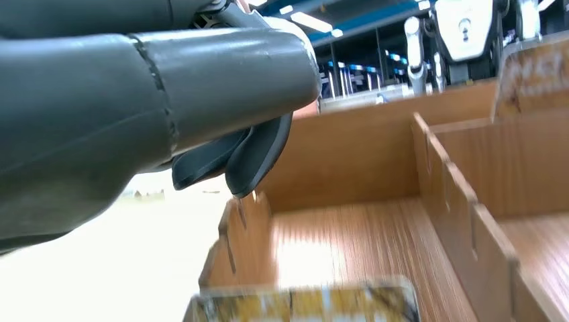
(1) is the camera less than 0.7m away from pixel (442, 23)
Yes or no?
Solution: no
